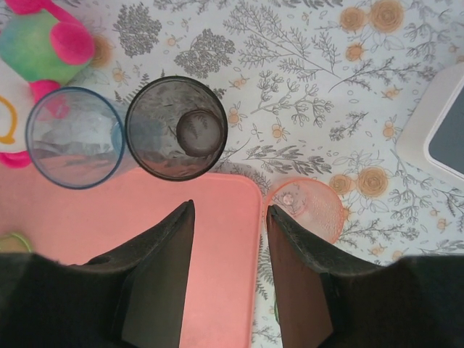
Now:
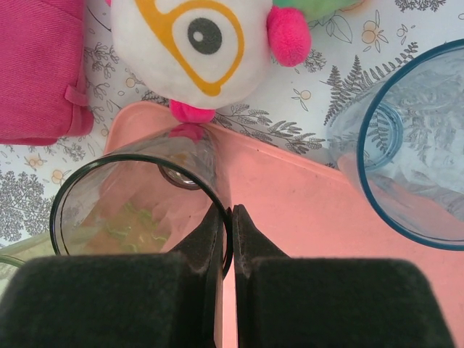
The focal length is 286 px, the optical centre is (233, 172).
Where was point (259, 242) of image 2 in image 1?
on the gripper
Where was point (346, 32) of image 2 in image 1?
[104, 78]
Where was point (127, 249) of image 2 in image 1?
out of view
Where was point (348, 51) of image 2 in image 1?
[109, 90]
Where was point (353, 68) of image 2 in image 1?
[116, 99]
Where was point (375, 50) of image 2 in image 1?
[125, 84]
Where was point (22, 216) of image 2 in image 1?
out of view
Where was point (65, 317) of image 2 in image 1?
on the gripper
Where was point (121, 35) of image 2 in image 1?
out of view
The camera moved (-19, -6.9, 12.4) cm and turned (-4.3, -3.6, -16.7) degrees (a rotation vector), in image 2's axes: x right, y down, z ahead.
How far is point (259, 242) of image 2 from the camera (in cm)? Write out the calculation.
Same point in image 1: it moves with the camera, so can't triangulate
Depth ≈ 9.1 cm
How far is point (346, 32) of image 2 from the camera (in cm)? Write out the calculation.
Same point in image 1: (104, 78)
Lens distortion: small
Corrected for the turn = (104, 78) rotated by (4.3, 3.6, 16.7) degrees = (157, 25)
Parallax in x = 157 − 346 = -189 px
Pixels from centre = 157 − 233 = -76 px
Depth = (focal length × move right − pixels from centre × move ahead) / parallax = (286 × (-19) − (-76) × 12.4) / (-189) = (-5434 − (-942.4)) / (-189) = -4491.6 / (-189) = 23.8 cm
